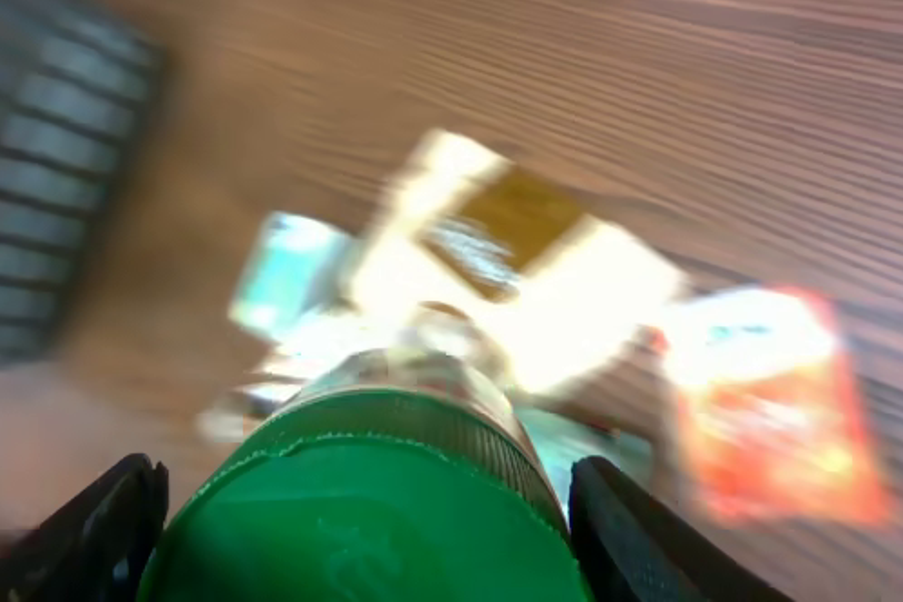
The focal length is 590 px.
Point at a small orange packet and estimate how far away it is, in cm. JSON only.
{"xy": [757, 363], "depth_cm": 19.9}
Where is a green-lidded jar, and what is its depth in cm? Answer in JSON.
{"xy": [378, 501], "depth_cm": 7.4}
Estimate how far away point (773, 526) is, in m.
0.207
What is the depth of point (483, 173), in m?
0.310
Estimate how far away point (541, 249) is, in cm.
26.6
